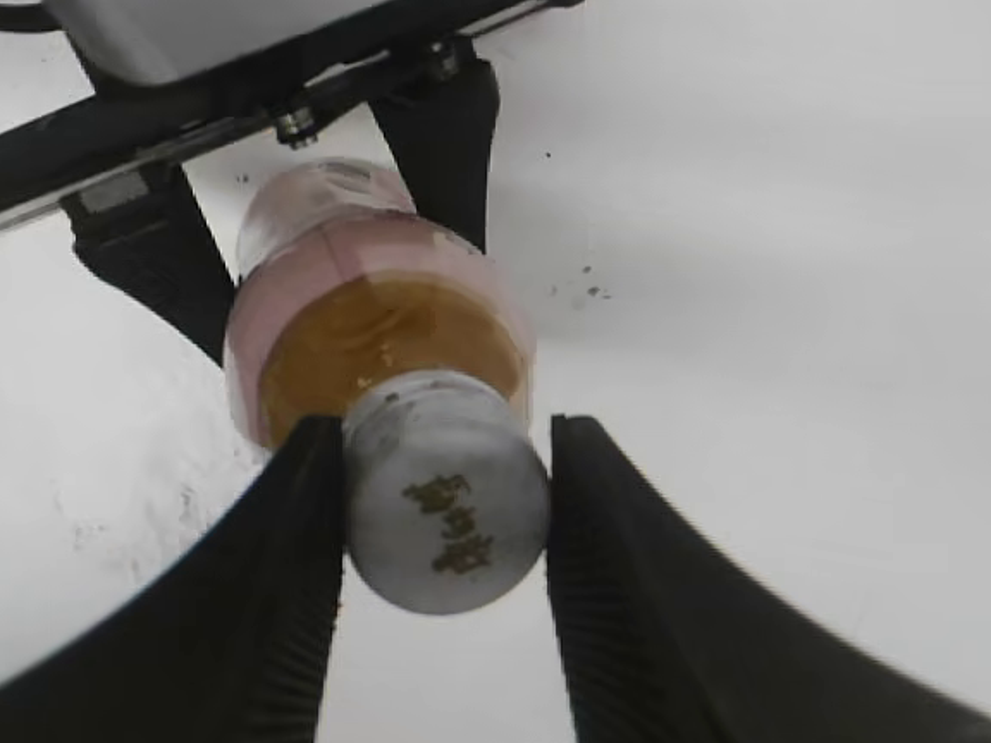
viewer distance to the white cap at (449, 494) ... 112 mm
